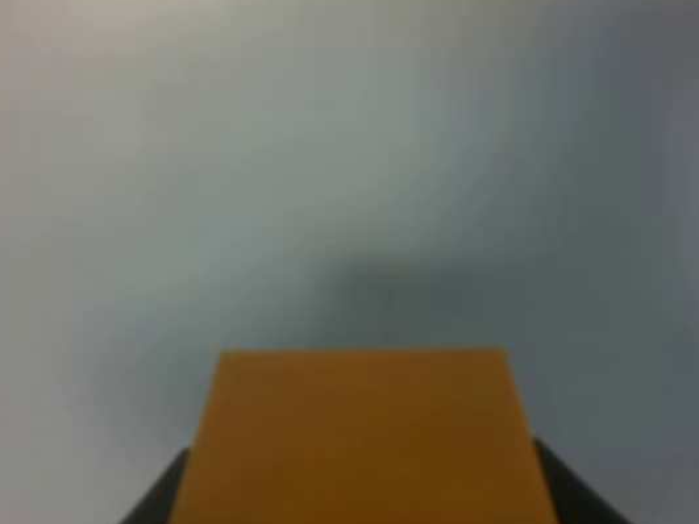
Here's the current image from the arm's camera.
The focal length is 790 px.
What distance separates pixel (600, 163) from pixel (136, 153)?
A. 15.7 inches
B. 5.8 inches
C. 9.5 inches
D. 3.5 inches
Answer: D. 3.5 inches
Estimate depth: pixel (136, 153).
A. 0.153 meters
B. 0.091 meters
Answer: A. 0.153 meters
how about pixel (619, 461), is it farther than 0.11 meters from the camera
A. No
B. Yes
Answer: B. Yes
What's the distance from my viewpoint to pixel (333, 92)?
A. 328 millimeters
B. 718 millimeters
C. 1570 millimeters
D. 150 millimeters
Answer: D. 150 millimeters
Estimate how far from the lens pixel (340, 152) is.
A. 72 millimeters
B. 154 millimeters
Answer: B. 154 millimeters
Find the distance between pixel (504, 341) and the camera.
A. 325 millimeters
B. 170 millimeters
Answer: B. 170 millimeters
